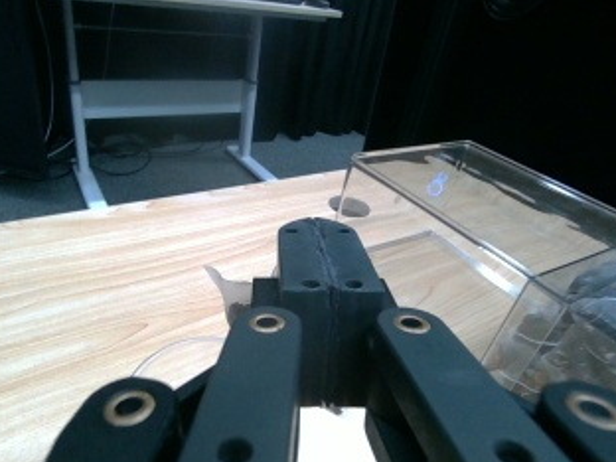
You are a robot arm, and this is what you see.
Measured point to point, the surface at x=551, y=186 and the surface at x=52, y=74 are 1.70 meters apart.
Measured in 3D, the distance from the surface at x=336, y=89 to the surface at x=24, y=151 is 1.63 meters.
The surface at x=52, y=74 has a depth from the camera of 1.50 meters.
